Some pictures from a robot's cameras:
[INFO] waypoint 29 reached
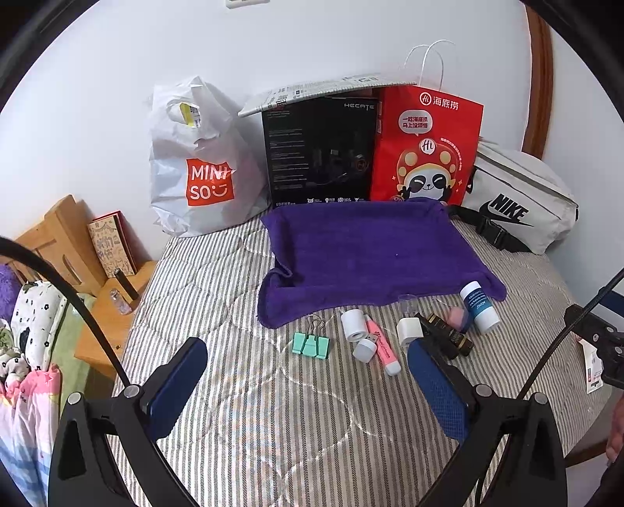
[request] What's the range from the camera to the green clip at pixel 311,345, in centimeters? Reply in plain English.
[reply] As far as I can tell, the green clip at pixel 311,345 is 27.4 cm from the camera.
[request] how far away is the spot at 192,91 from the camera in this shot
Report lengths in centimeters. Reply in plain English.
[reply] The distance from the camera to the spot at 192,91 is 23.4 cm.
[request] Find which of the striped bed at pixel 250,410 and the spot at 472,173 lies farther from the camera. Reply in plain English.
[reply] Ranking the striped bed at pixel 250,410 and the spot at 472,173 by depth, the farther comes out as the spot at 472,173.
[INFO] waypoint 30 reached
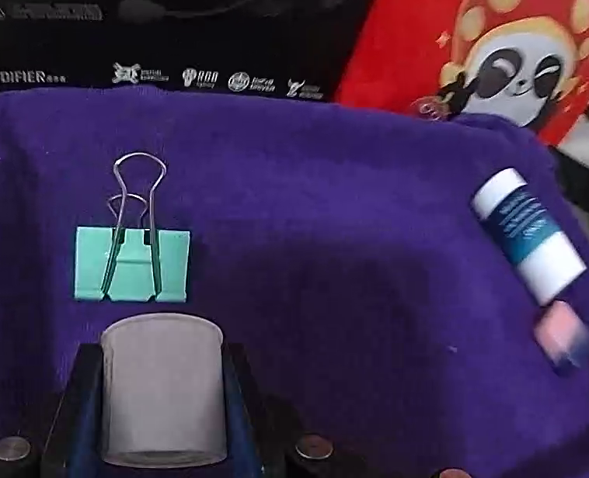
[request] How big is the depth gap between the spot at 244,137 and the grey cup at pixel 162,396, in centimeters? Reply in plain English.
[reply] From the viewpoint, the spot at 244,137 is farther than the grey cup at pixel 162,396 by approximately 12.7 cm.
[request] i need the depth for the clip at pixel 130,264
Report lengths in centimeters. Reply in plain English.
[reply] The clip at pixel 130,264 has a depth from the camera of 16.1 cm.
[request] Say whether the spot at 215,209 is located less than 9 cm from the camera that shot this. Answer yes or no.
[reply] No.
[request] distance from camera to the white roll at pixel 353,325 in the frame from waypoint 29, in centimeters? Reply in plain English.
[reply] The camera is separated from the white roll at pixel 353,325 in the frame from waypoint 29 by 27.5 cm.
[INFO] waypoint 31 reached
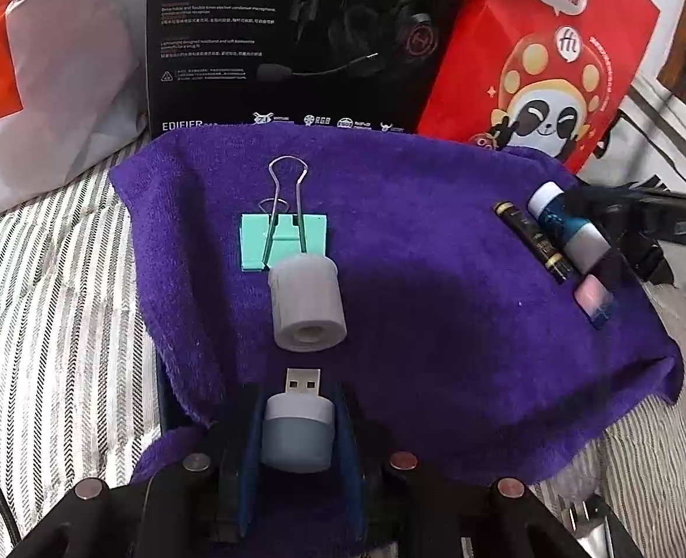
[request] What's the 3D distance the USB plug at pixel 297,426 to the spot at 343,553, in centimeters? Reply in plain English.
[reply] The estimated distance from the spot at 343,553 to the USB plug at pixel 297,426 is 5.7 cm.
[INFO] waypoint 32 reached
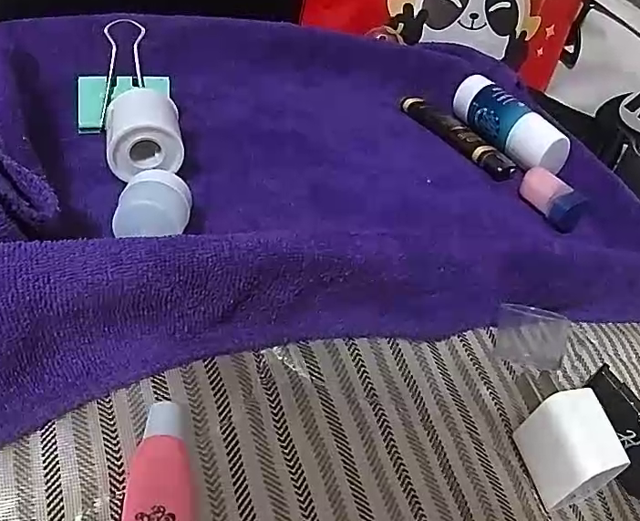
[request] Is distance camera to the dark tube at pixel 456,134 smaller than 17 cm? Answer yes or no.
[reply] No.
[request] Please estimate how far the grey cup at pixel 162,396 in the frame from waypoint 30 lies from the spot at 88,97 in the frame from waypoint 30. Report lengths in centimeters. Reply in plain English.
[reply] Measured point to point, the grey cup at pixel 162,396 in the frame from waypoint 30 and the spot at 88,97 in the frame from waypoint 30 are 14.2 cm apart.
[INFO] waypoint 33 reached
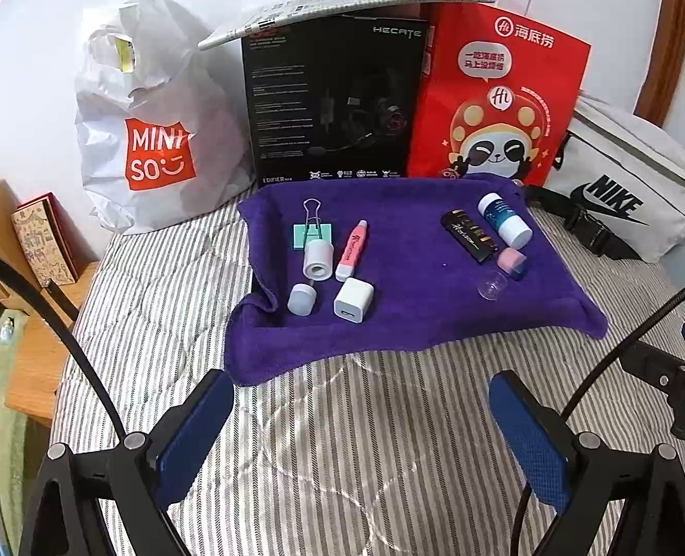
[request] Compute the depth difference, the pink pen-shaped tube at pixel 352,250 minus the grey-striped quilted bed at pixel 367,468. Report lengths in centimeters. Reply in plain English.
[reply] Taking the grey-striped quilted bed at pixel 367,468 as the reference, the pink pen-shaped tube at pixel 352,250 is farther away by 12.0 cm.
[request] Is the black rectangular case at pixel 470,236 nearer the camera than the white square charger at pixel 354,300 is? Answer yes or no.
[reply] No.
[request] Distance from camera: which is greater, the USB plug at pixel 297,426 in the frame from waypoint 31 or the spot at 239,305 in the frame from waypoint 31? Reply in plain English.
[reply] Of the USB plug at pixel 297,426 in the frame from waypoint 31 and the spot at 239,305 in the frame from waypoint 31, the one farther from the camera is the spot at 239,305 in the frame from waypoint 31.
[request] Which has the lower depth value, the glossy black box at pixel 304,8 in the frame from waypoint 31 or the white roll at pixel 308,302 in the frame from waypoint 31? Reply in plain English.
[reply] Of the white roll at pixel 308,302 in the frame from waypoint 31 and the glossy black box at pixel 304,8 in the frame from waypoint 31, the one nearer the lens is the white roll.
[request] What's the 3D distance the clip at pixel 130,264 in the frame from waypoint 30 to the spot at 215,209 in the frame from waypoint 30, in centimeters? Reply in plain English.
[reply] The actual distance between the clip at pixel 130,264 in the frame from waypoint 30 and the spot at 215,209 in the frame from waypoint 30 is close to 5.7 cm.
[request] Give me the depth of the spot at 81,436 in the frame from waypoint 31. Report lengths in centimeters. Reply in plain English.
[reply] The camera's distance to the spot at 81,436 in the frame from waypoint 31 comes out to 10.3 cm.
